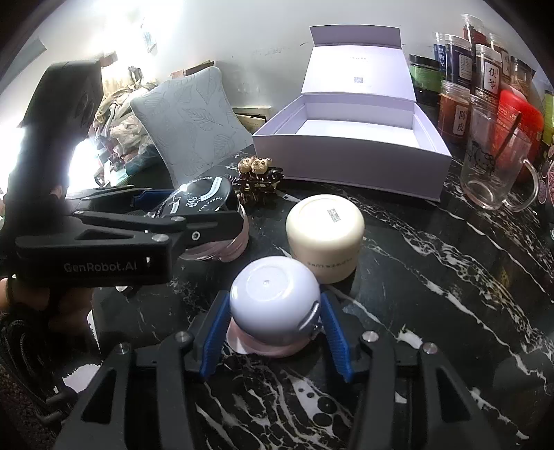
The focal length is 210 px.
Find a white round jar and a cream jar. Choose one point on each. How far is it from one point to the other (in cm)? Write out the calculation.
White round jar: pixel (275, 299), depth ≈ 9.8 cm
Cream jar: pixel (325, 232), depth ≈ 12.8 cm
Difference across the image ≈ 4.5 cm
Depth difference = 12.8 - 9.8 = 3.0 cm
Straight-line distance = sqrt(difference across the image^2 + depth difference^2) = sqrt(4.5^2 + 3.0^2) = 5.4 cm
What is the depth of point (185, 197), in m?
0.152
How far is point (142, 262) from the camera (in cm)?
7.2
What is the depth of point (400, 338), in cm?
11.8
